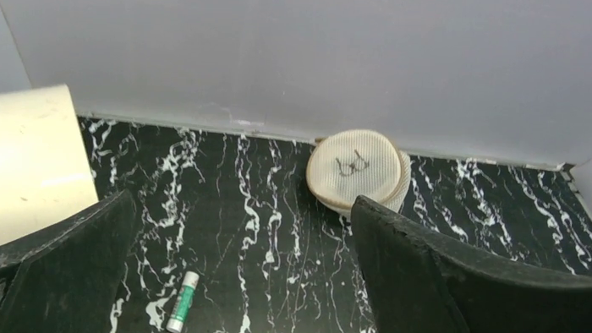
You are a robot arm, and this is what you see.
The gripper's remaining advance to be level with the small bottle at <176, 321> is 6.0 cm.
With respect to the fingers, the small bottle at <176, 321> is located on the left.
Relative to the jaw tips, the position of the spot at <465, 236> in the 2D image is lower.
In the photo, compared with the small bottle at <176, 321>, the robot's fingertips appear higher.
